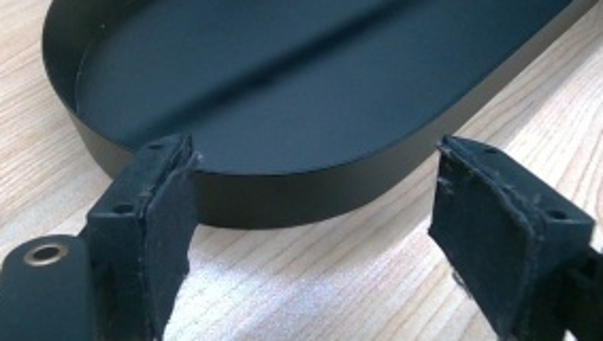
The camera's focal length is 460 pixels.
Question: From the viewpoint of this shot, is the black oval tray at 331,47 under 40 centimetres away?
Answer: Yes.

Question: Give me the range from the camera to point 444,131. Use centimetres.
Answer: 15.6 centimetres.

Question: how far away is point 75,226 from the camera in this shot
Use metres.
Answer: 0.144 metres.

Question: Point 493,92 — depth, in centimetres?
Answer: 17.4 centimetres.

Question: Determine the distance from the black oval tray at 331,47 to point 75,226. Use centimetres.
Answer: 12.1 centimetres.

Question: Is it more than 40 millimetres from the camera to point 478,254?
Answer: Yes.

